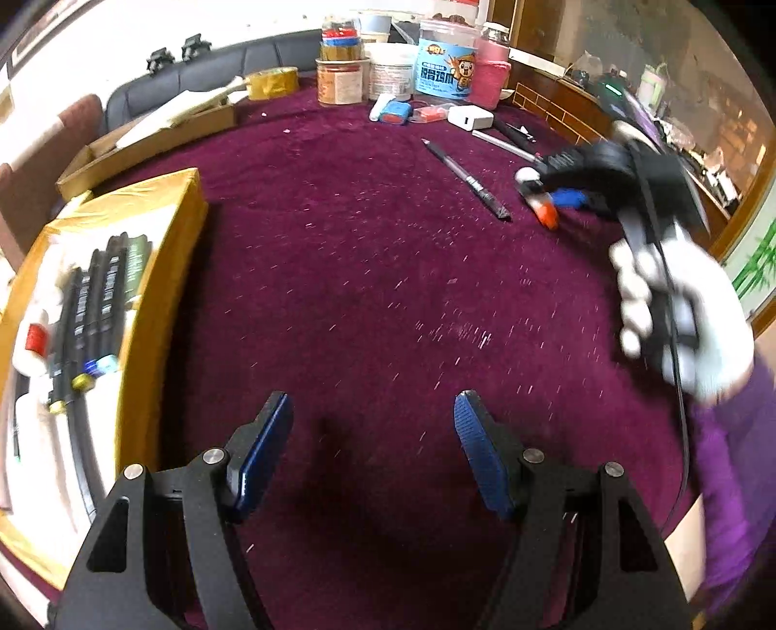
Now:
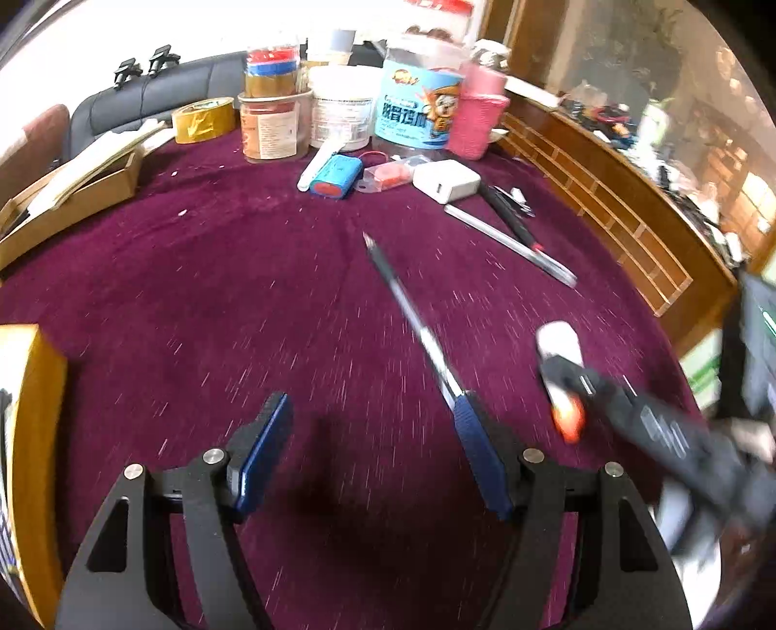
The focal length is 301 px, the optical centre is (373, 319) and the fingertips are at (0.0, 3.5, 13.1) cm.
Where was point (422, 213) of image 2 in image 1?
[456, 135]
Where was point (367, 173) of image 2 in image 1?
[416, 112]
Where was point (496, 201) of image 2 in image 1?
[508, 131]
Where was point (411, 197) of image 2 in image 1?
[447, 126]
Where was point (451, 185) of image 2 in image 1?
[475, 118]
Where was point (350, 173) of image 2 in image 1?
[405, 110]
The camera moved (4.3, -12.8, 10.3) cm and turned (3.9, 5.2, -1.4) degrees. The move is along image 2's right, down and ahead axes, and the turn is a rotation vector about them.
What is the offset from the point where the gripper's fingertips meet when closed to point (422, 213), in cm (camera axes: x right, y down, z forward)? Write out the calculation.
Match in image 1: (456, 135)
Lens distortion: too large to triangulate
Estimated depth ≈ 27.1 cm
Right of the camera ≈ 4.7 cm
Down from the camera ≈ -10.1 cm
From the fingertips = (right, down, depth) - fingertips = (4.7, -10.1, 27.1) - (0.0, 3.5, 13.1) = (4.7, -13.6, 14.0) cm
Is that point where the fingertips would close? no
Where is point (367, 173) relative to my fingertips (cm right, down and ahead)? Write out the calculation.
Match in image 1: (416, 112)
Lens distortion: too large to triangulate
Estimated depth ≈ 28.7 cm
Right of the camera ≈ -0.6 cm
Down from the camera ≈ -15.2 cm
From the fingertips = (right, down, depth) - fingertips = (-0.6, -15.2, 28.7) - (0.0, 3.5, 13.1) = (-0.6, -18.7, 15.6) cm
Is that point where the fingertips would close? no
